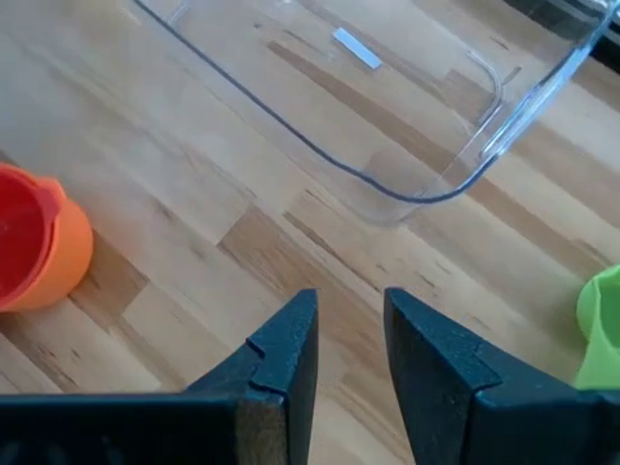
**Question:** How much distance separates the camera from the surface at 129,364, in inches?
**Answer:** Close to 10.6 inches.

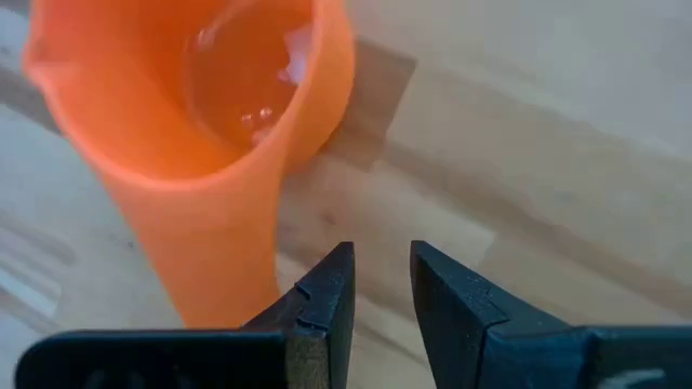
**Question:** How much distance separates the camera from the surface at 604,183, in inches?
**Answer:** Close to 4.4 inches.

